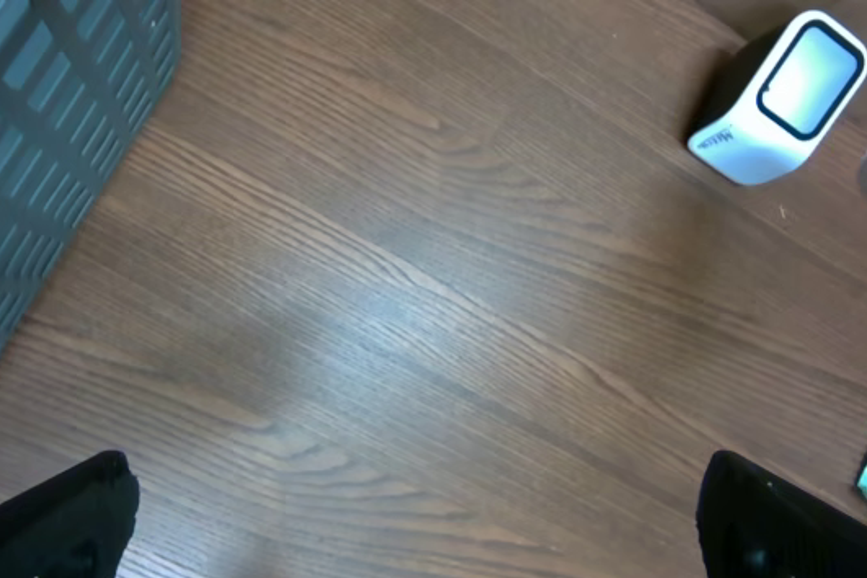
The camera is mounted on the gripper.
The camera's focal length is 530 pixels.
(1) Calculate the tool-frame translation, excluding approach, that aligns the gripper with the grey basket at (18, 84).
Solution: 0.137m left, then 0.057m up
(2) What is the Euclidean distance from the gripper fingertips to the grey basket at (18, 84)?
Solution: 0.201m
